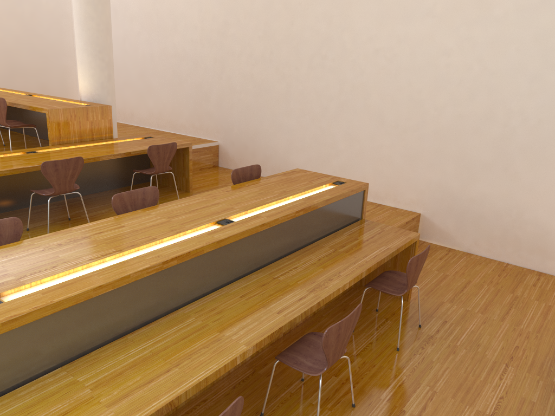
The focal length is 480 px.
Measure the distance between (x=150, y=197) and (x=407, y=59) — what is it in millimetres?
3253

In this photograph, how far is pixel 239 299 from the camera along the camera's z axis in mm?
2732

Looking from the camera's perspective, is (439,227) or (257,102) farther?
(257,102)

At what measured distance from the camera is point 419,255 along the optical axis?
3.27 m

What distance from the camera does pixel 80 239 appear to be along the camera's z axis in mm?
2652

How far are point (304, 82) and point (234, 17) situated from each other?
4.63 ft

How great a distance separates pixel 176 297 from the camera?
259 centimetres

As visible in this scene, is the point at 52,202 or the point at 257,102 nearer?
the point at 52,202

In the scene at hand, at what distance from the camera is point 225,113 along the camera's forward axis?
22.7ft

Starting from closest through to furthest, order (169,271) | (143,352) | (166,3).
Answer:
(143,352) → (169,271) → (166,3)

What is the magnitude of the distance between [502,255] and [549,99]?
1599 millimetres

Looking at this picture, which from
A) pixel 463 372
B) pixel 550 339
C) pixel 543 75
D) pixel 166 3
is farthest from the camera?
pixel 166 3

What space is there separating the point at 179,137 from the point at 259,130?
1.40 metres

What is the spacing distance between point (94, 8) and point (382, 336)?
485 centimetres

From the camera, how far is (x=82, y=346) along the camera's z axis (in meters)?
2.17

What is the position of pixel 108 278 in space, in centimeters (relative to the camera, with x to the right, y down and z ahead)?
(-78, 33, 222)

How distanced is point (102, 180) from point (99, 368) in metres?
3.90

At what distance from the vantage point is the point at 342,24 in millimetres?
5514

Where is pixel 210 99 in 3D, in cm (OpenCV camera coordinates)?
(-99, -158, 703)

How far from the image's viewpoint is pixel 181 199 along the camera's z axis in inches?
136

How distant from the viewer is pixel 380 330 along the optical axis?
3617mm

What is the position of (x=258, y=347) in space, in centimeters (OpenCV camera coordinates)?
(-9, 68, 235)
